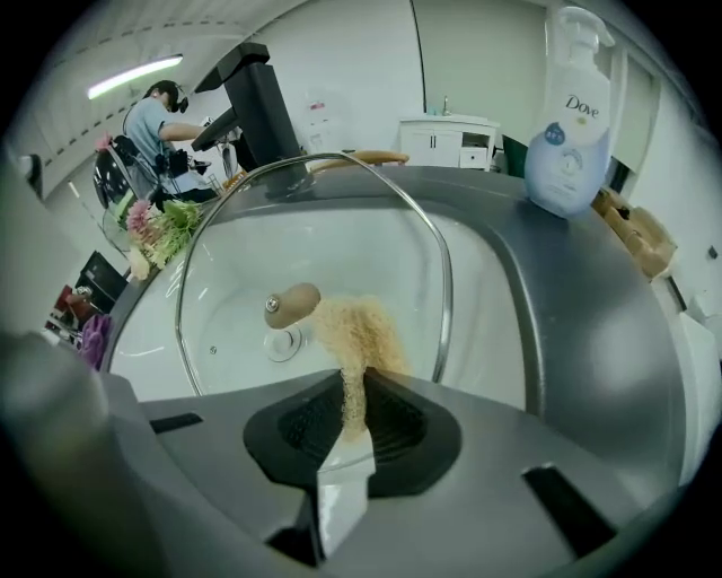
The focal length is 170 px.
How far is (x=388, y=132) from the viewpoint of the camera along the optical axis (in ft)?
5.83

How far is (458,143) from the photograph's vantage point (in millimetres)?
1293

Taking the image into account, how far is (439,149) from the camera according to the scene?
1.41 metres

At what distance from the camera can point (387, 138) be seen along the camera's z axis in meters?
1.84

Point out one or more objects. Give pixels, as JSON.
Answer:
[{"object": "tan scrubber", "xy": [362, 330]}, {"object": "glass pot lid", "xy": [225, 295]}]

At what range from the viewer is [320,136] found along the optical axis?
5.716 feet

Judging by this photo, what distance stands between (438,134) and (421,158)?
31.1cm

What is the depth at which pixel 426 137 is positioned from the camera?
135.0 centimetres

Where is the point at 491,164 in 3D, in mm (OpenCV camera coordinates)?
(1580, -1498, 1522)

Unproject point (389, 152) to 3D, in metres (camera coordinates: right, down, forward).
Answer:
(0.104, -0.504, 0.544)

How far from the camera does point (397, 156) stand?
525mm

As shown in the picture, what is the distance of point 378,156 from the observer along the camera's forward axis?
0.56 m
